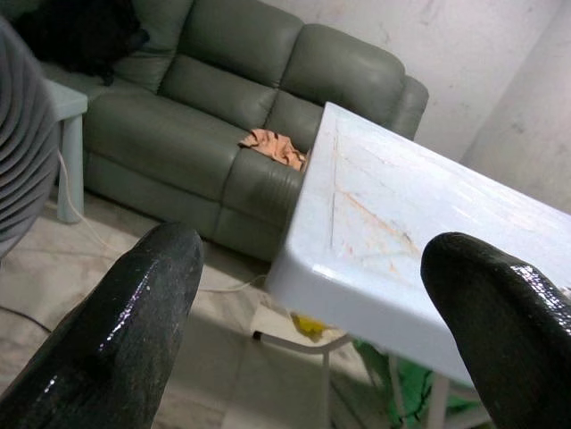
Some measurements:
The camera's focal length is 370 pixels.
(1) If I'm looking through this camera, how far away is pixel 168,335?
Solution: About 7.7 centimeters from the camera.
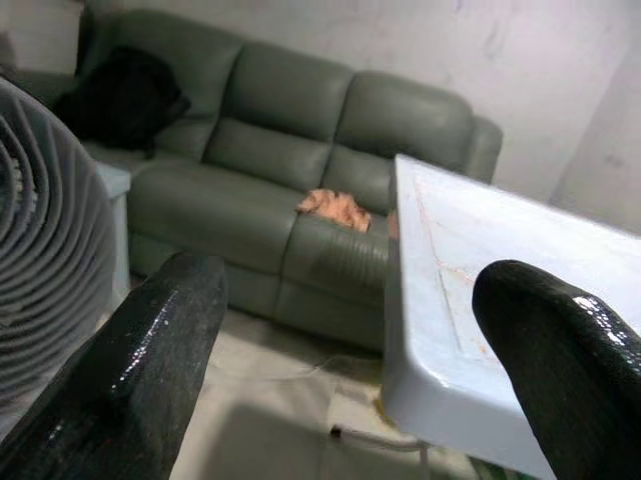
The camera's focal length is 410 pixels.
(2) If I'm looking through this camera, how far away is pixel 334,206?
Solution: About 134.1 centimeters from the camera.
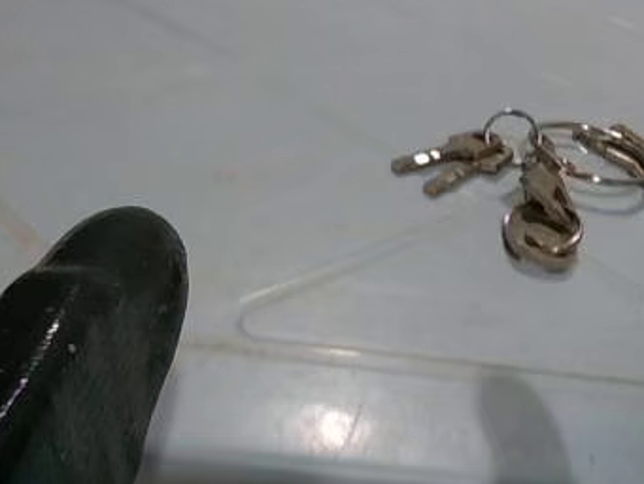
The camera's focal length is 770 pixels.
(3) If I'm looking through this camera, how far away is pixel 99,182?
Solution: About 21.7 centimeters from the camera.
